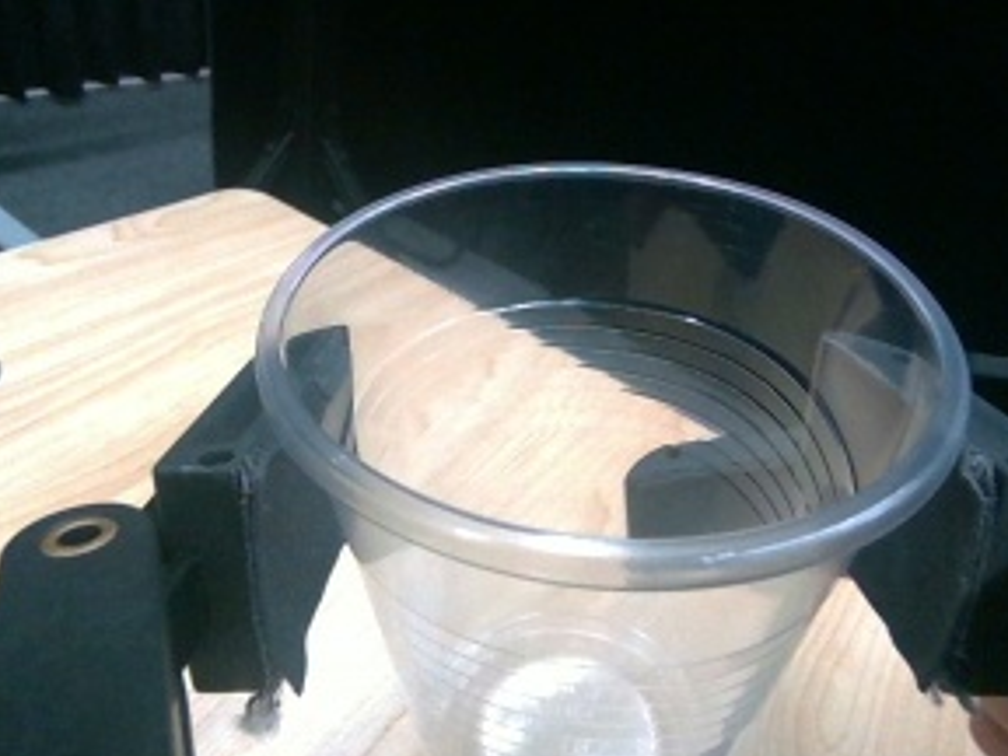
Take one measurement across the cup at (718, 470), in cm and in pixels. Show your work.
Real size: about 5.6 cm
Opposite edges: (306, 470), (946, 470)
Size in the image = 946 - 306 = 640 px
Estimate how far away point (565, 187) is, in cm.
11.9
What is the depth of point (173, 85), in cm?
233.8
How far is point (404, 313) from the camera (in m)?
0.110
